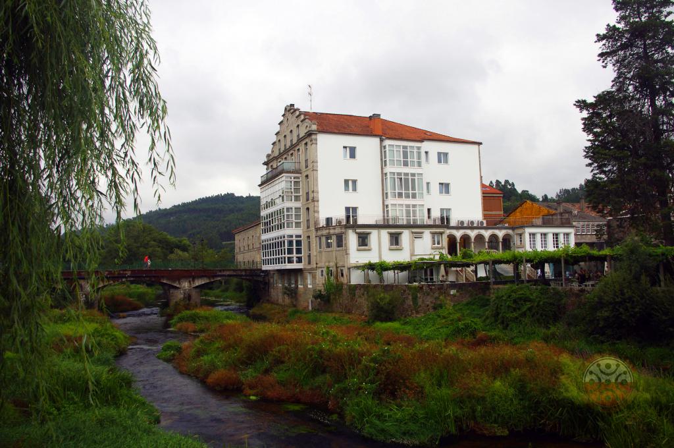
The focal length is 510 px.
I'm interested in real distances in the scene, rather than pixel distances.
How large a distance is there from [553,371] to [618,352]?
4914mm

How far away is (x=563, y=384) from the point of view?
15383mm

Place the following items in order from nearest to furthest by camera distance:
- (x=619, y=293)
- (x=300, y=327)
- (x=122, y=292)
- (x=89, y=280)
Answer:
(x=89, y=280) < (x=619, y=293) < (x=300, y=327) < (x=122, y=292)

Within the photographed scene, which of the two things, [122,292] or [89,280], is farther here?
[122,292]

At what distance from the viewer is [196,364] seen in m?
24.7

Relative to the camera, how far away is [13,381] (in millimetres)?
12383

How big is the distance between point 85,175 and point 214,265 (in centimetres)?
6546

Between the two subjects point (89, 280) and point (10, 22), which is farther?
point (89, 280)

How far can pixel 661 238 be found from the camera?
29.6m

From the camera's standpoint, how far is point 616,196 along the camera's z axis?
94.6ft

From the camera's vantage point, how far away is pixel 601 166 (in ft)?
99.1

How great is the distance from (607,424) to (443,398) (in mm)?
4598

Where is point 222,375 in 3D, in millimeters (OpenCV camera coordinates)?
(-5017, 6626, 22219)

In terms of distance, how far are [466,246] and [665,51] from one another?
25445 mm

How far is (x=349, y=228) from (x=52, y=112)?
35.1 meters

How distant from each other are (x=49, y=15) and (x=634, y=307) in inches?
851

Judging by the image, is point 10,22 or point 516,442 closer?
point 10,22

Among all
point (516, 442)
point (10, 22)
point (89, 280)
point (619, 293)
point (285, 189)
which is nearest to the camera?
point (10, 22)

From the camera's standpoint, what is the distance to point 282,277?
53562 millimetres

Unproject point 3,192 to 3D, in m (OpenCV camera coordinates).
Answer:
(-5.31, -0.51, 8.10)

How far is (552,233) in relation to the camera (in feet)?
163

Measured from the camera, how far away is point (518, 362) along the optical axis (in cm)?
1778

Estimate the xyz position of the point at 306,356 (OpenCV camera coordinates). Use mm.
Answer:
(-1269, 5472, 21094)
